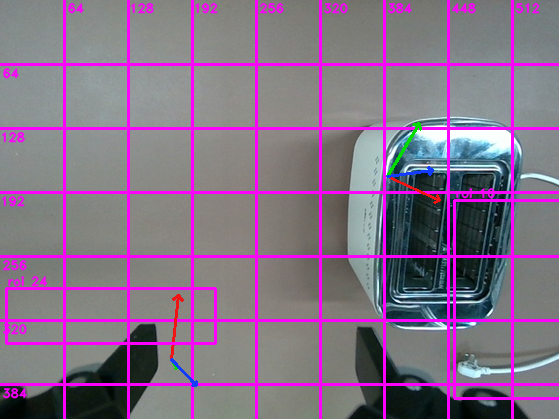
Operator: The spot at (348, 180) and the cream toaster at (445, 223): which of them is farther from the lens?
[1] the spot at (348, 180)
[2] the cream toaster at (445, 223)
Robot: [1] the spot at (348, 180)
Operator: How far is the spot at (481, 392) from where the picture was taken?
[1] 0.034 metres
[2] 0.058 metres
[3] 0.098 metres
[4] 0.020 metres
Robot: [3] 0.098 metres
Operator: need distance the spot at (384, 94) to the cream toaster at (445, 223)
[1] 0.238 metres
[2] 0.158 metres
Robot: [1] 0.238 metres
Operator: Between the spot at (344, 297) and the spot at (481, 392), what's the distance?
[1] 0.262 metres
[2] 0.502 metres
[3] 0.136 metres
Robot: [2] 0.502 metres
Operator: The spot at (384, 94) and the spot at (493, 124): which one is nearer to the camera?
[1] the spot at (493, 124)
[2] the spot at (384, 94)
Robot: [1] the spot at (493, 124)
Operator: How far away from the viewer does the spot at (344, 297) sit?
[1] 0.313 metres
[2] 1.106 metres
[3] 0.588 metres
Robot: [3] 0.588 metres
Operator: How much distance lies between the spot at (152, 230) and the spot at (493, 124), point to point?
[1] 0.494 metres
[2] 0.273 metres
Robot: [1] 0.494 metres
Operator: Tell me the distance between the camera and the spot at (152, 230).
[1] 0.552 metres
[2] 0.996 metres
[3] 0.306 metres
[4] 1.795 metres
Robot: [1] 0.552 metres
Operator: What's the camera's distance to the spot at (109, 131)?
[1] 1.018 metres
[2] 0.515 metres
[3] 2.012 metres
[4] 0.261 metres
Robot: [2] 0.515 metres
